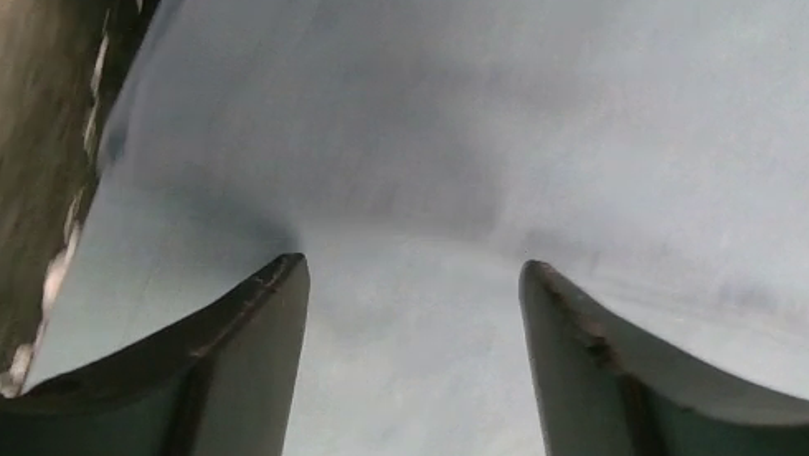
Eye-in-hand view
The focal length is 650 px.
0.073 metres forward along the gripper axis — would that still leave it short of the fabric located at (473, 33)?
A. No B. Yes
A

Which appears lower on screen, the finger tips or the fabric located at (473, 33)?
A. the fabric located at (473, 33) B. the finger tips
B

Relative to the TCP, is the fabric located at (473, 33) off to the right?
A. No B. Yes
B

